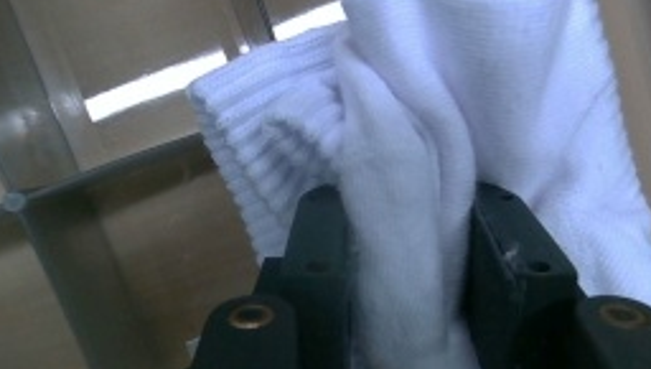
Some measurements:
Of the spot at pixel column 115, row 26 and the spot at pixel column 247, row 319, nearest the camera position is the spot at pixel column 247, row 319.
Between the spot at pixel column 247, row 319 and the spot at pixel column 1, row 360, the distance is 0.12 m.
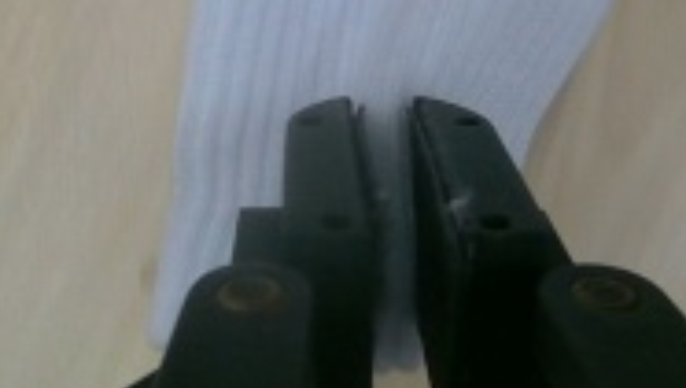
Between the spot at pixel column 105, row 75 and the spot at pixel column 647, row 83, the distance is 0.12 m.
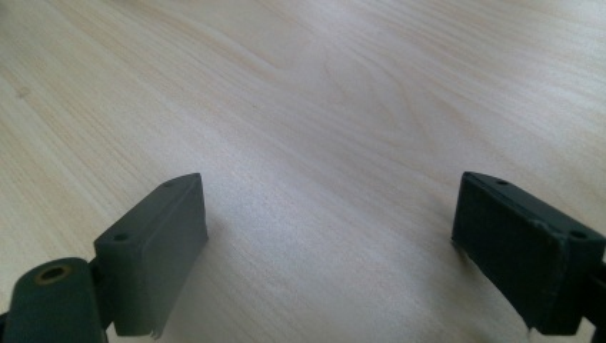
Between the spot at pixel column 350, row 213 and the spot at pixel column 549, row 103, the distance is 0.10 m.
